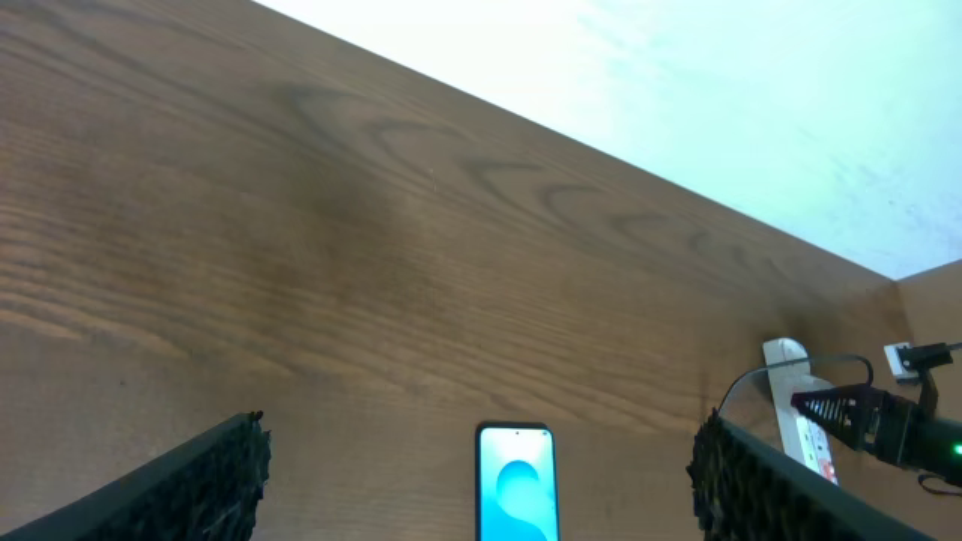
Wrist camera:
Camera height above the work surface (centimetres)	39.3
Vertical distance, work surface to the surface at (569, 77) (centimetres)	7.8
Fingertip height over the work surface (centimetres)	30.4
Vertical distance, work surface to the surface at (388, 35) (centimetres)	2.9
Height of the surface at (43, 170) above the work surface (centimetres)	0.0
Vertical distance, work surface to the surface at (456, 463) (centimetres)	0.0
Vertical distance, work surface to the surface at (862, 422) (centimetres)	12.5
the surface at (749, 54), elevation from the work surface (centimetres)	19.5
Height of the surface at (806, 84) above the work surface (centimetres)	20.0
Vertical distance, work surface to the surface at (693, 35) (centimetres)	18.2
